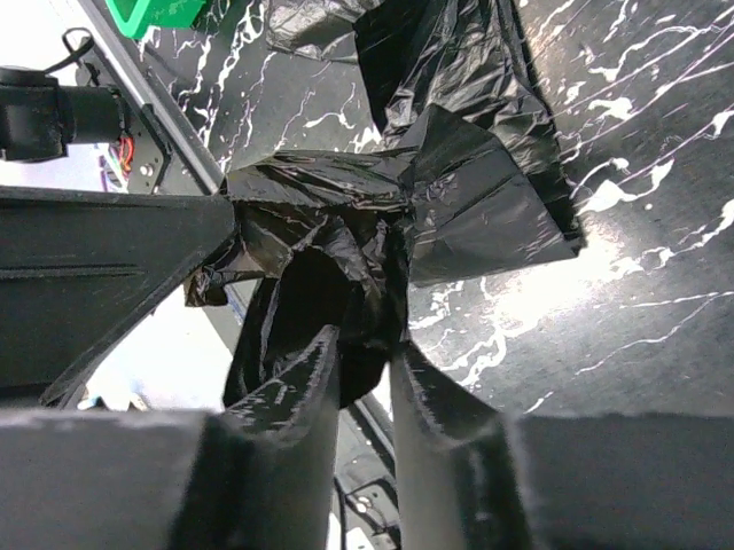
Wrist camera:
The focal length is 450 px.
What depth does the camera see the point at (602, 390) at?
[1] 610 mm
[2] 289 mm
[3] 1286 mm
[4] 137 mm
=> 2
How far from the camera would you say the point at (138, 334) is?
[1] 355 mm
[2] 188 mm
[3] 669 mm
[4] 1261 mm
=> 3
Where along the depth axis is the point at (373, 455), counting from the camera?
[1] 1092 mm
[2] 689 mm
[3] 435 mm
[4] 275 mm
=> 3
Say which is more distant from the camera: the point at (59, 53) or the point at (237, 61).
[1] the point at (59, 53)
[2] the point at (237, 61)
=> 1
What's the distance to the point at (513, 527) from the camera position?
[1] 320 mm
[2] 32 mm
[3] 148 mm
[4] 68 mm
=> 2
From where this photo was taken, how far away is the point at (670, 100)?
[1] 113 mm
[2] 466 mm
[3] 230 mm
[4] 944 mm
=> 3
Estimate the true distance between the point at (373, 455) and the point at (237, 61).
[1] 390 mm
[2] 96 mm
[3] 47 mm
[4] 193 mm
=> 1
